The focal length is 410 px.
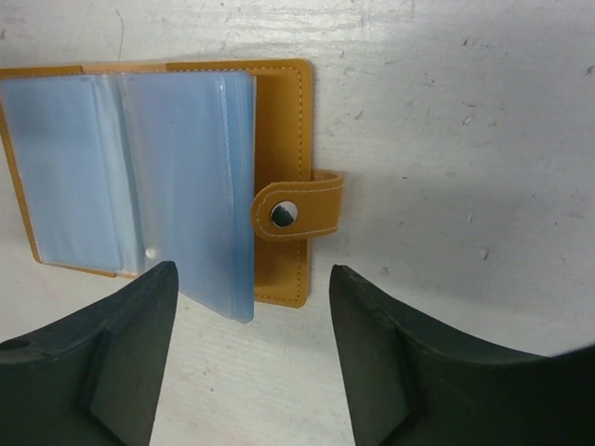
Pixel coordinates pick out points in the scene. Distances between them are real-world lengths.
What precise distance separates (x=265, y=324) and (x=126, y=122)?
0.378 feet

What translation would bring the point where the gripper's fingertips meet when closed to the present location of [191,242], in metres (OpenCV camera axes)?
(-0.028, -0.010, 0.018)

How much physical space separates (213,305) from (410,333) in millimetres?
100

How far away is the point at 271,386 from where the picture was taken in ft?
0.696

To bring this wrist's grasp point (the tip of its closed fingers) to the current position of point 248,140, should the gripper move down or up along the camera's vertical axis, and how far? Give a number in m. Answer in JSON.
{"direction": "up", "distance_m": 0.046}

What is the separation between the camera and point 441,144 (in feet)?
0.493

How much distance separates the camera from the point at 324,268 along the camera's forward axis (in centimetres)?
17.9

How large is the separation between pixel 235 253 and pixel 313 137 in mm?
55

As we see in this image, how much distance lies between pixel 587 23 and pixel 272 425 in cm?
22.0

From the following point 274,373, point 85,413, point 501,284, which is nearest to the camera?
point 85,413

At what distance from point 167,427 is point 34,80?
8.29 inches

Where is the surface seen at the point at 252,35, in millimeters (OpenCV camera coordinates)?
(-17, -71, 151)

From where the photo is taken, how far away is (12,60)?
0.178m

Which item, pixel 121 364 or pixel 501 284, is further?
pixel 501 284

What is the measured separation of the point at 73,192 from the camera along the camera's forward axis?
0.614 ft

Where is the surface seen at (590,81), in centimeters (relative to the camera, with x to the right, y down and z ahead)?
(9.1, -4.4, 13.4)

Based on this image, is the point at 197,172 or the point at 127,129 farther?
the point at 127,129

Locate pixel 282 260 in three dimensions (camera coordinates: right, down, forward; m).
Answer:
(-0.007, 0.017, 0.179)

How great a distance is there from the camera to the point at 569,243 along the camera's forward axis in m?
0.153

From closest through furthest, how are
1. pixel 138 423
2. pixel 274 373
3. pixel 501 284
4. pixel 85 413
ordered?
pixel 85 413, pixel 138 423, pixel 501 284, pixel 274 373

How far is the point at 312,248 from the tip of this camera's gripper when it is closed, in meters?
0.038

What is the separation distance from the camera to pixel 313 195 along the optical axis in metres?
0.139

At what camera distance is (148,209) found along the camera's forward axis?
7.18 inches

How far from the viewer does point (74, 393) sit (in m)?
0.062

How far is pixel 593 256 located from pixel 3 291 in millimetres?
306

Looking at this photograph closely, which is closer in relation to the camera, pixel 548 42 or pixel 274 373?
pixel 548 42

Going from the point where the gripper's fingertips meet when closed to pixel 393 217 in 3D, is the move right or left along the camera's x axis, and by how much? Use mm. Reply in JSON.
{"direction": "right", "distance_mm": 55}
